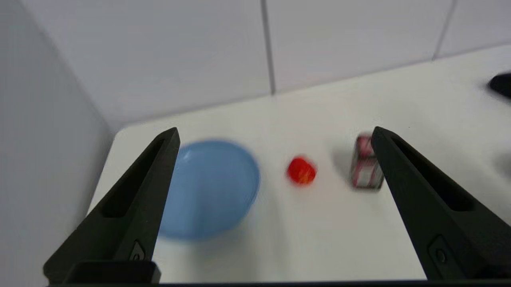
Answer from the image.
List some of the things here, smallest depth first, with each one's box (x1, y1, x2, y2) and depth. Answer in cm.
- black object: [44, 127, 511, 287], 7.0 cm
- red can: [351, 134, 384, 189], 35.5 cm
- red ball: [287, 157, 316, 185], 39.3 cm
- blue plate: [160, 141, 260, 240], 43.3 cm

